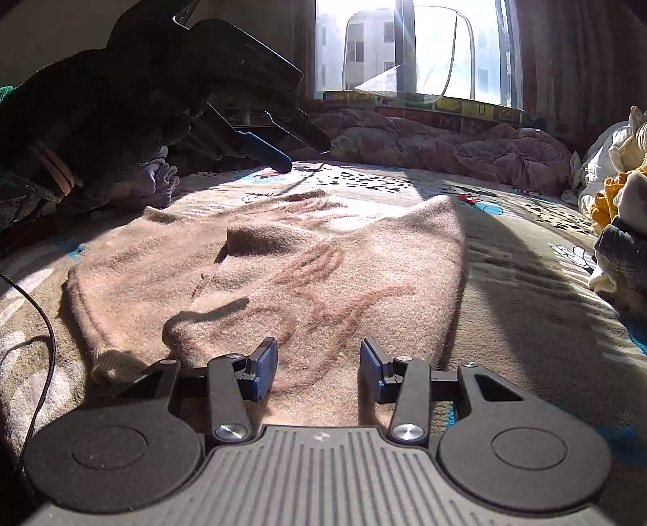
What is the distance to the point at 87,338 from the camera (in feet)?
0.549

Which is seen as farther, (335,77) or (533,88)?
(335,77)

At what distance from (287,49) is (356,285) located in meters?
2.117

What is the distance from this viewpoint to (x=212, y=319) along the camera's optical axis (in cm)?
18.1

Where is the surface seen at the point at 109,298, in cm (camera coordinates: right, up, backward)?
(-18.0, -2.1, -21.1)

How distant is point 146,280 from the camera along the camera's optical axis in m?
0.240

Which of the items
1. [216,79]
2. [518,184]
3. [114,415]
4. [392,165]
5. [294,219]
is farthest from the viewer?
[392,165]

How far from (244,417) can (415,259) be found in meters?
0.223

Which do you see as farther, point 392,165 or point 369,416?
point 392,165

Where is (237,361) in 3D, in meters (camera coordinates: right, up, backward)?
(-0.028, -0.029, -0.095)

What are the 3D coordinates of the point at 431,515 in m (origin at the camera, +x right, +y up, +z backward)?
(0.017, -0.038, -0.034)

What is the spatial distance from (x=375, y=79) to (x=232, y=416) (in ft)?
6.226

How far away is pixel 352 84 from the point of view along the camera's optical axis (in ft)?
5.248

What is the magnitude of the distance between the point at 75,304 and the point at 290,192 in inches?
20.24

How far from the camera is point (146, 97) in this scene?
0.128 meters

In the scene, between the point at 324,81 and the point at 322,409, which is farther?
the point at 324,81

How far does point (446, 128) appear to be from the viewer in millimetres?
1433

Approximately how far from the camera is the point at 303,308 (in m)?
0.196

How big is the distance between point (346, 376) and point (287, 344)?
0.135 feet

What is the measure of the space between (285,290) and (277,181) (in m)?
0.666

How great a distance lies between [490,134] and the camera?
1275mm

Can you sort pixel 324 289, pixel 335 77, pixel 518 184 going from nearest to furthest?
pixel 324 289 < pixel 518 184 < pixel 335 77

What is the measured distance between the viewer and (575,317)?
209mm
